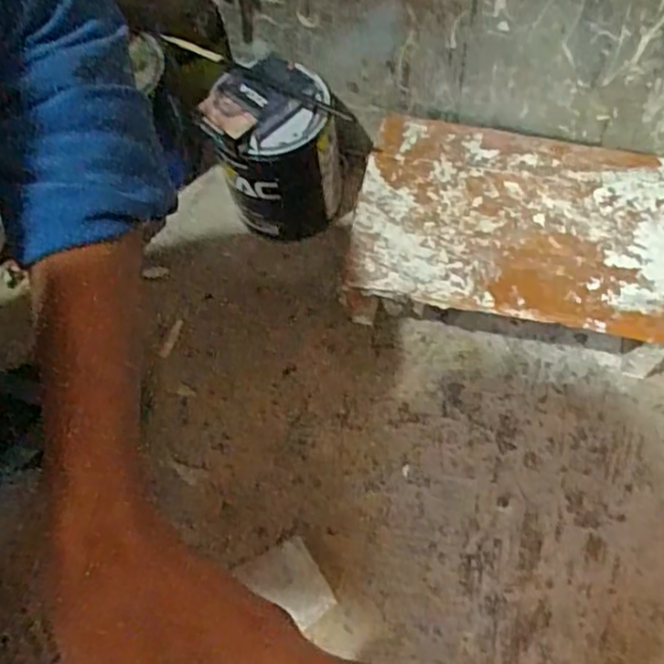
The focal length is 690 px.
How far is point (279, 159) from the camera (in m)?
0.575
